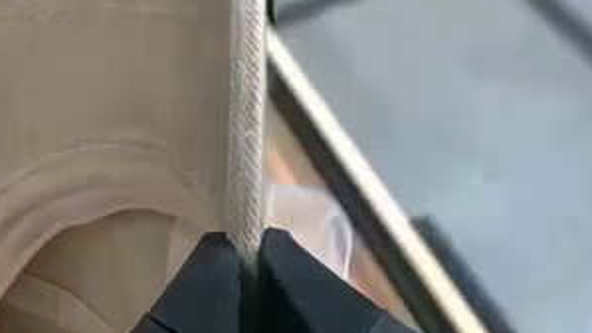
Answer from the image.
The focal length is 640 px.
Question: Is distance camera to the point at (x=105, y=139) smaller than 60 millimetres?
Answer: no

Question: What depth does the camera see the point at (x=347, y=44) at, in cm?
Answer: 178.4 centimetres

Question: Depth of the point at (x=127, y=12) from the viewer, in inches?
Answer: 6.0 inches

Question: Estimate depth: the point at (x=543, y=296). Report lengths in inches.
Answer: 56.1 inches

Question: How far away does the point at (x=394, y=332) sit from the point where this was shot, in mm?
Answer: 73 millimetres

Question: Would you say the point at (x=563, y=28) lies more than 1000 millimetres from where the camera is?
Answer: yes

